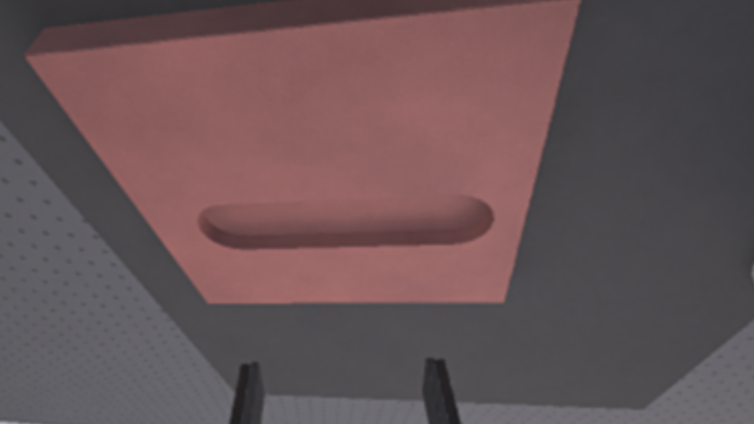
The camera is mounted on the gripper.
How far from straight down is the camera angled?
50 deg.
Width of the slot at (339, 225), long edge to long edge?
3.5cm.
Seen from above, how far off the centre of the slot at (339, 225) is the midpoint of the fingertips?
4.1cm.
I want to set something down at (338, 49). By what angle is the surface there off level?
0 deg.
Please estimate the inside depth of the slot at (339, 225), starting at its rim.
0.9cm.
